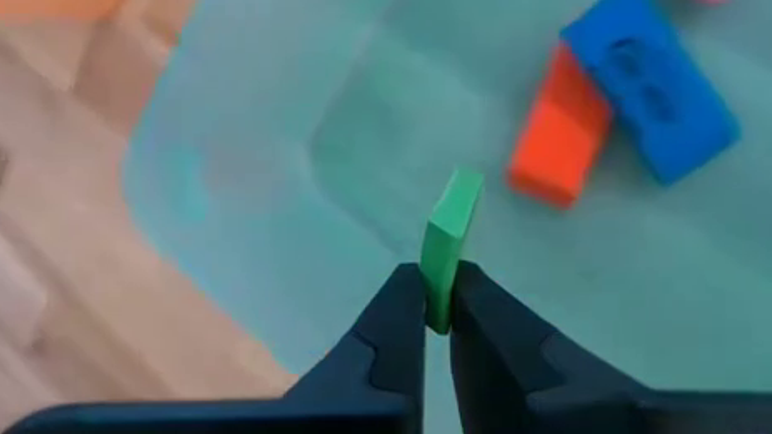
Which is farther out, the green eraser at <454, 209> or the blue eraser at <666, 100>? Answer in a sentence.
Depth comparison of the green eraser at <454, 209> and the blue eraser at <666, 100>: the farther is the blue eraser.
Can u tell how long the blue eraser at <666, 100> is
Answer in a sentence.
End to end, the blue eraser at <666, 100> spans about 4.8 cm.
